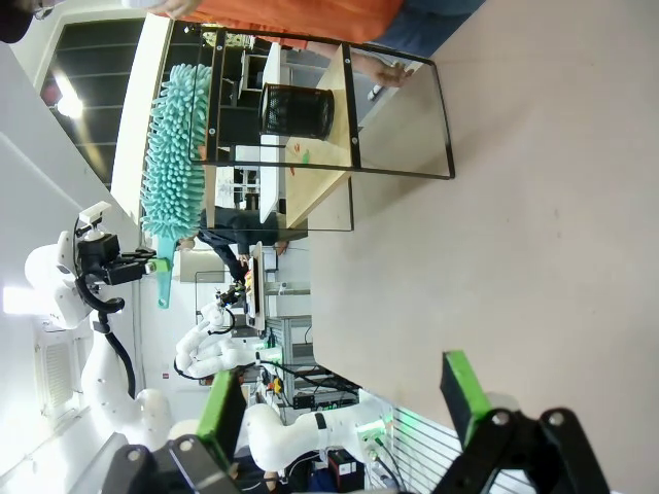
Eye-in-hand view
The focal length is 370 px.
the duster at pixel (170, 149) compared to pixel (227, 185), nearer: The duster at pixel (170, 149).
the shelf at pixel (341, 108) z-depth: 486mm.
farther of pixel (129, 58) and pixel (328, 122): Pixel (129, 58).
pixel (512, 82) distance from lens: 382mm.
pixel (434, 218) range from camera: 567mm.
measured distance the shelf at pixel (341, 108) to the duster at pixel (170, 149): 255mm.
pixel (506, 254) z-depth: 417mm.
